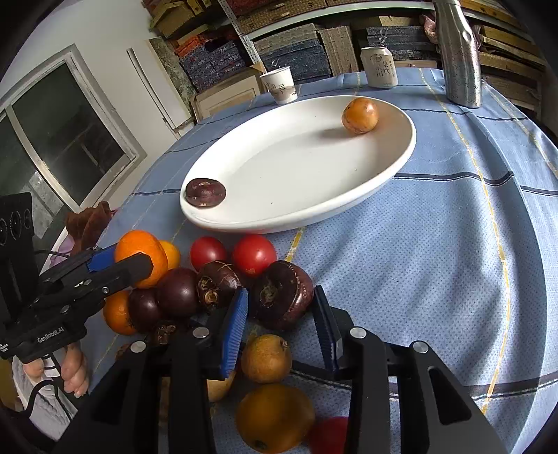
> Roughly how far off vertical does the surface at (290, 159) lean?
89°
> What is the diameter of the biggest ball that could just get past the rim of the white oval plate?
228 mm
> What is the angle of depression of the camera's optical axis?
43°
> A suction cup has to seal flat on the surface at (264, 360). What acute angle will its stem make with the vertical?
5°
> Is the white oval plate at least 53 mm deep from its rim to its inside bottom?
no
